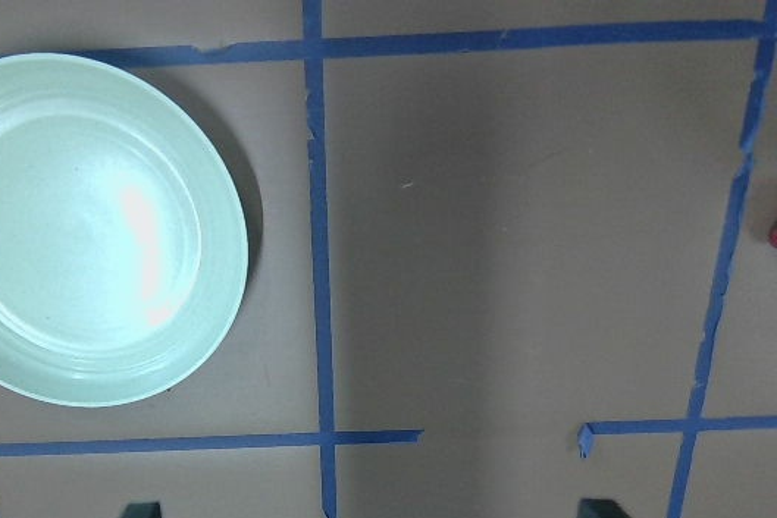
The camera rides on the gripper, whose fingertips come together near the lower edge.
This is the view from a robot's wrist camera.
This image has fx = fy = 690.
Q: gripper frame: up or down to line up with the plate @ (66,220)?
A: up
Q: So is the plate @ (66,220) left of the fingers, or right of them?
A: left
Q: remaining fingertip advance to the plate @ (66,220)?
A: approximately 245 millimeters
